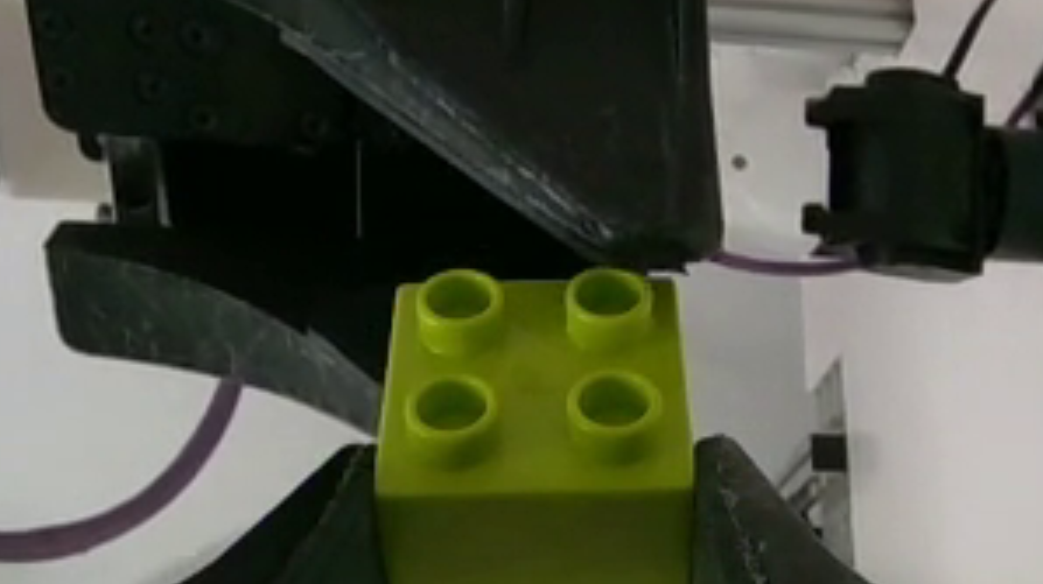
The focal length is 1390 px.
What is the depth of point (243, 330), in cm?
22.5
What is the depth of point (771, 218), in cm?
60.1
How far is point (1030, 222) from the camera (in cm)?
61.5
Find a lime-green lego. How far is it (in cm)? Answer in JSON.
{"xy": [537, 459], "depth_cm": 14.1}
